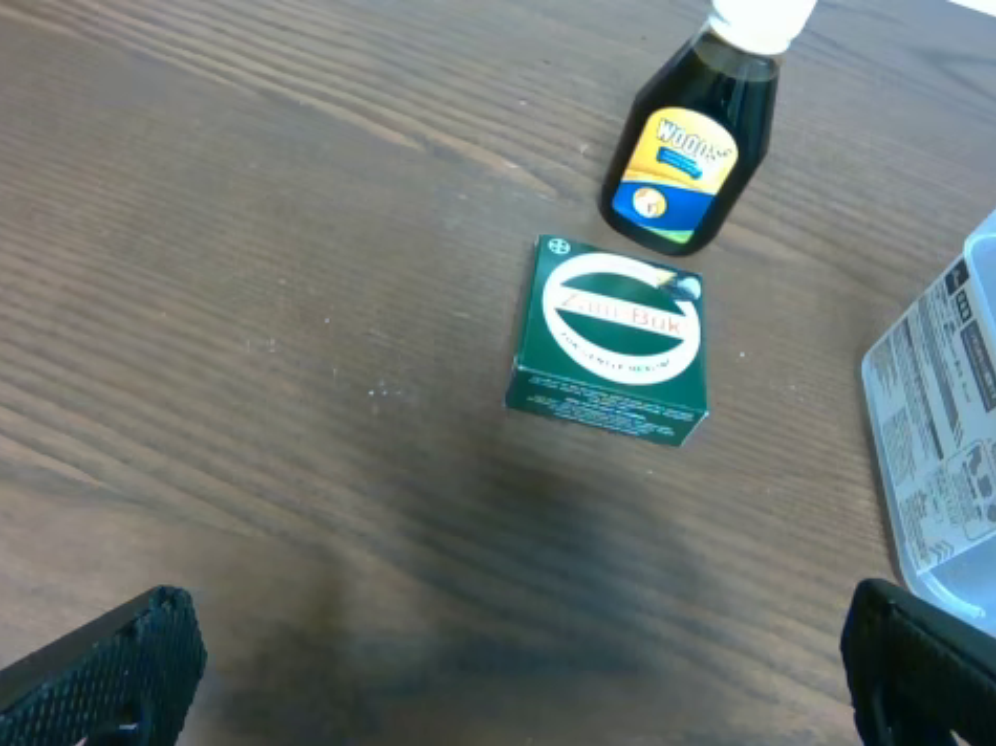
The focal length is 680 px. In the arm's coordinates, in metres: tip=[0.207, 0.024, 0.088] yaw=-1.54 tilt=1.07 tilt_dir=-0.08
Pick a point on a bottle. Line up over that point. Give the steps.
Bottle: pixel (690, 154)
Going straight down, the gripper lands at: (423, 724)
Offset right in the picture ≈ 0.081 m
Offset up in the picture ≈ 0.187 m
Picture right, in the arm's axes = (cos(yaw), sin(yaw)) = (cos(-1.54), sin(-1.54)) = (0.031, -1.000)
Picture up, in the arm's axes = (-sin(yaw), cos(yaw)) = (1.000, 0.031)
Move = offset right · picture right + offset up · picture up = 0.081 · (0.031, -1.000) + 0.187 · (1.000, 0.031) = (0.190, -0.075) m
Goal = tip + move = (0.207, 0.024) + (0.190, -0.075) = (0.397, -0.051) m
Distance to move = √(0.190² + (-0.075)²) = 0.204 m
Lined up before moving (within 0.02 m)? 0.204 ≥ 0.02, so no
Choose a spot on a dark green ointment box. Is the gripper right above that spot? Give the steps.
Dark green ointment box: pixel (611, 353)
Going straight down, the gripper lands at: (423, 724)
Offset right in the picture ≈ 0.051 m
Offset up in the picture ≈ 0.108 m
Picture right, in the arm's axes = (cos(yaw), sin(yaw)) = (cos(-1.54), sin(-1.54)) = (0.031, -1.000)
Picture up, in the arm's axes = (-sin(yaw), cos(yaw)) = (1.000, 0.031)
Move = offset right · picture right + offset up · picture up = 0.051 · (0.031, -1.000) + 0.108 · (1.000, 0.031) = (0.110, -0.048) m
Goal = tip + move = (0.207, 0.024) + (0.110, -0.048) = (0.317, -0.024) m
Distance to move = √(0.110² + (-0.048)²) = 0.120 m
Lined up (within 0.02 m)? 0.120 ≥ 0.02, so no
